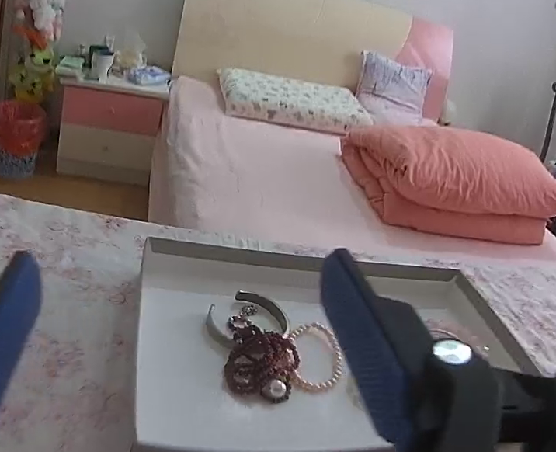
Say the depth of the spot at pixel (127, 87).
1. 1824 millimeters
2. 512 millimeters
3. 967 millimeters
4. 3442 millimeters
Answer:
1
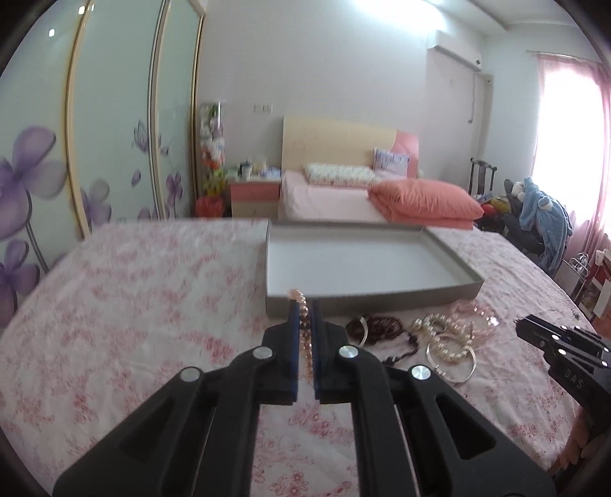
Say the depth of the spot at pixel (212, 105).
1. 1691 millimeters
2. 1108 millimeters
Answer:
1
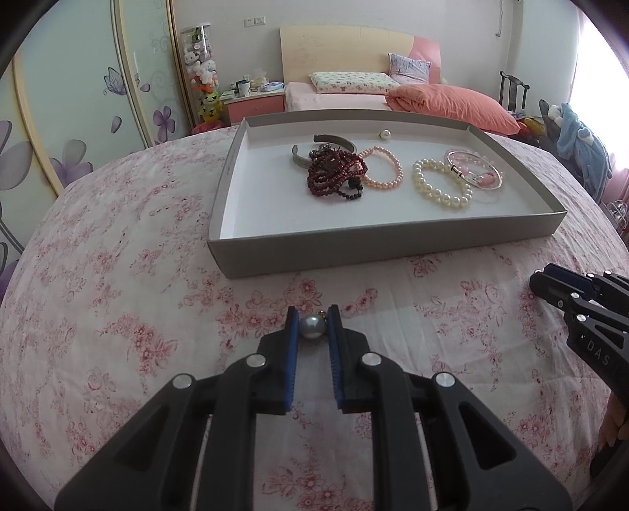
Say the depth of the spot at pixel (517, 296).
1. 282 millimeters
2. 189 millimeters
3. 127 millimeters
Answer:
3
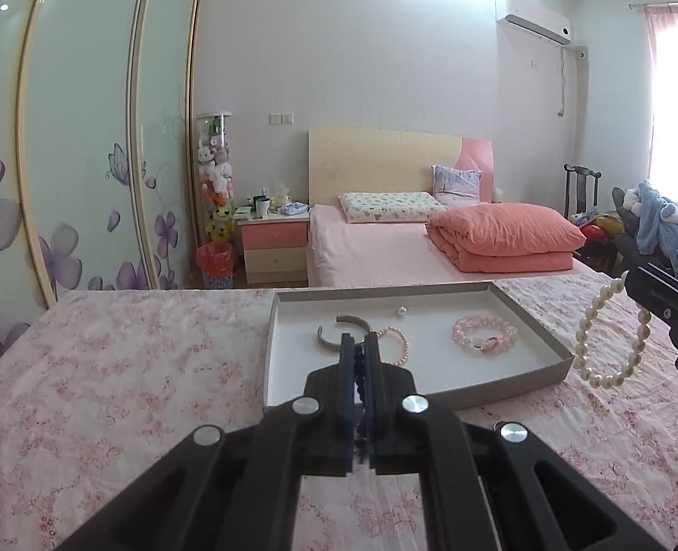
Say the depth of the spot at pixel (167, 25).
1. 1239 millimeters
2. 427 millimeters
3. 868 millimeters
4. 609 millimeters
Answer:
1
